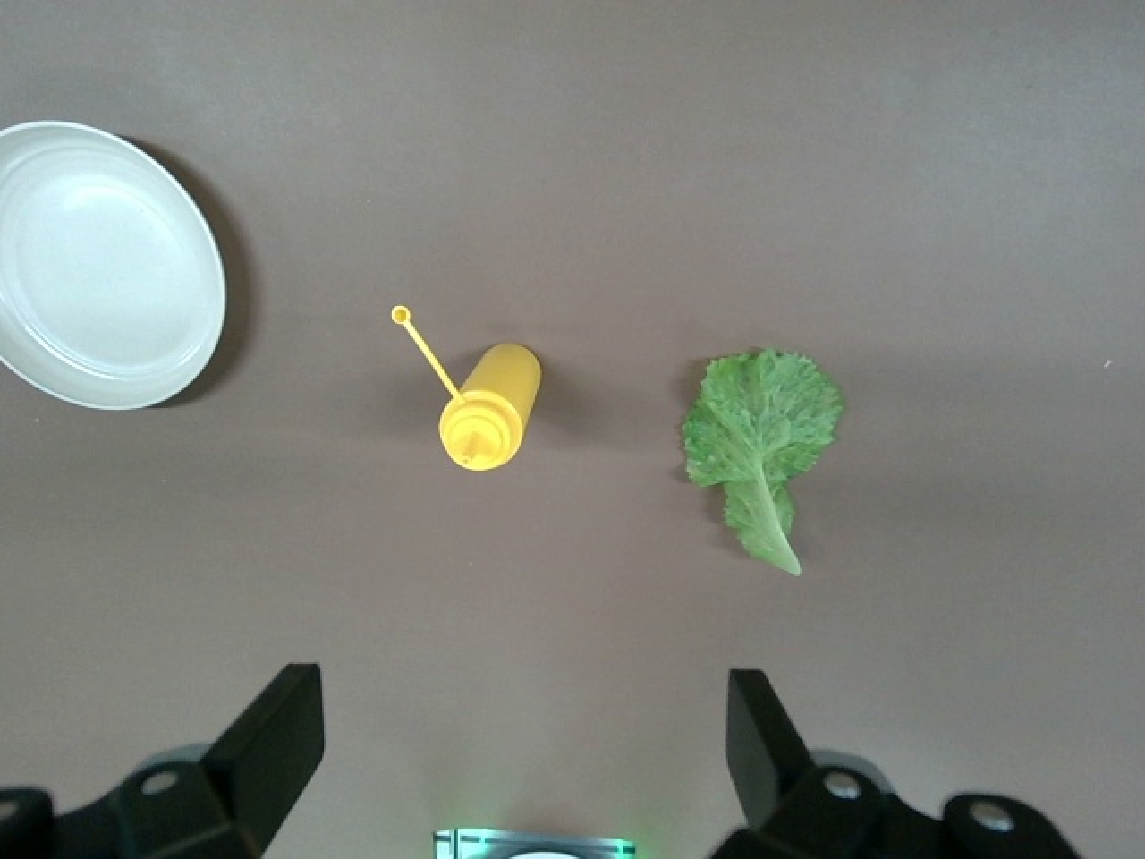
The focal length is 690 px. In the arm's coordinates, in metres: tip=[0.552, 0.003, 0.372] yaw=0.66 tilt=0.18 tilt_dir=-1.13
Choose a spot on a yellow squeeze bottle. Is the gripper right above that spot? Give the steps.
Yellow squeeze bottle: pixel (487, 412)
Going straight down, the gripper lands at: (576, 370)
Error right in the picture ≈ -0.044 m
Error up in the picture ≈ 0.007 m, ignoring height (the point only appears below the landing spot because of the viewpoint)
Picture right, in the arm's axes = (cos(yaw), sin(yaw)) = (cos(0.66), sin(0.66)) = (0.790, 0.613)
Picture up, in the arm's axes = (-sin(yaw), cos(yaw)) = (-0.613, 0.790)
Move = error right * picture right + error up * picture up = -0.044 * (0.790, 0.613) + 0.007 * (-0.613, 0.790) = (-0.039, -0.021) m
Target = tip + move = (0.552, 0.003) + (-0.039, -0.021) = (0.513, -0.018) m
Distance to move = sqrt((-0.039)^2 + (-0.021)^2) = 0.044 m
Lined up (within 0.02 m)? 0.044 >= 0.02, so no
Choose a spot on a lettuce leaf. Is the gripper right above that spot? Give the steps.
Lettuce leaf: pixel (764, 412)
Going straight down, the gripper lands at: (576, 370)
Error right in the picture ≈ 0.139 m
Error up in the picture ≈ -0.029 m
Picture right, in the arm's axes = (cos(yaw), sin(yaw)) = (cos(0.66), sin(0.66)) = (0.790, 0.613)
Picture up, in the arm's axes = (-sin(yaw), cos(yaw)) = (-0.613, 0.790)
Move = error right * picture right + error up * picture up = 0.139 * (0.790, 0.613) + (-0.029) * (-0.613, 0.790) = (0.128, 0.062) m
Target = tip + move = (0.552, 0.003) + (0.128, 0.062) = (0.680, 0.065) m
Distance to move = sqrt(0.128^2 + 0.062^2) = 0.142 m
Lined up (within 0.02 m)? 0.142 >= 0.02, so no
